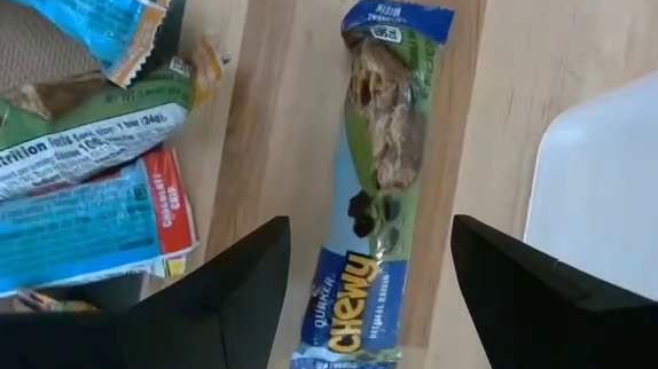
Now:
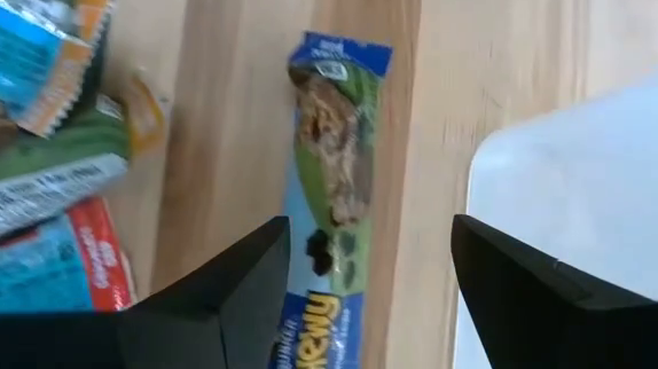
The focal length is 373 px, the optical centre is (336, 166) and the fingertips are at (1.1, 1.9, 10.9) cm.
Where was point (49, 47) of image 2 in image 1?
[133, 11]
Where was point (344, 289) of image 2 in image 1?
[385, 255]
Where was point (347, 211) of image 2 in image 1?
[393, 175]
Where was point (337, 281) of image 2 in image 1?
[378, 245]
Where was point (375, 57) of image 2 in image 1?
[435, 21]
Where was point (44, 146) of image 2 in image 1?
[123, 95]
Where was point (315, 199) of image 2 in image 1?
[361, 162]
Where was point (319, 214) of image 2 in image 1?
[363, 176]
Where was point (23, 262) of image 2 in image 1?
[108, 197]
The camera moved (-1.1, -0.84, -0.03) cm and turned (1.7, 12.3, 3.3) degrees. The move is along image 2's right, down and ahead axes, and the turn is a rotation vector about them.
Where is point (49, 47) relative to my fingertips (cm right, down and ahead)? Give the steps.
Same point in image 1: (133, 11)
Lens distortion: small
Without the rotation = (133, 11) rotated by (-1.7, -12.3, -3.3) degrees = (7, 16)
Disparity in x = 7 − 49 = -42 px
Pixels from centre = 7 − 336 = -329 px
Depth = (focal length × move right − pixels from centre × move ahead) ÷ disparity = (373 × (-1.1) − (-329) × (-0.03)) ÷ (-42) = (-410.3 − 9.87) ÷ (-42) = -420.17 ÷ (-42) = 10.0 cm
Right of the camera = (x − centre x) × depth ÷ focal length = (49 − 336) × 10.0 ÷ 373 = -7.7 cm
Down from the camera = (y − centre y) × depth ÷ focal length = (47 − 166) × 10.0 ÷ 373 = -3.2 cm
Offset = (right, down, depth) − fingertips = (-7.7, -3.2, 10.0) − (1.1, 1.9, 10.9) = (-8.8, -5.1, -0.9) cm
Would the fingertips close on that exact spot? no
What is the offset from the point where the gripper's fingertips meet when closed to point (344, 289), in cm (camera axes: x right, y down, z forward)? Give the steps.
Same point in image 1: (385, 255)
Lens distortion: small
Without the rotation = (385, 255) rotated by (-1.7, -12.3, -3.3) degrees = (310, 266)
Disparity in x = 310 − 344 = -34 px
Pixels from centre = 310 − 336 = -26 px
Depth = (focal length × move right − pixels from centre × move ahead) ÷ disparity = (373 × (-1.1) − (-26) × (-0.03)) ÷ (-34) = (-410.3 − 0.78) ÷ (-34) = -411.08 ÷ (-34) = 12.1 cm
Right of the camera = (x − centre x) × depth ÷ focal length = (344 − 336) × 12.1 ÷ 373 = 0.3 cm
Down from the camera = (y − centre y) × depth ÷ focal length = (289 − 166) × 12.1 ÷ 373 = 4.0 cm
Offset = (right, down, depth) − fingertips = (0.3, 4.0, 12.1) − (1.1, 1.9, 10.9) = (-0.8, 2.1, 1.2) cm
Would the fingertips close on that exact spot? no
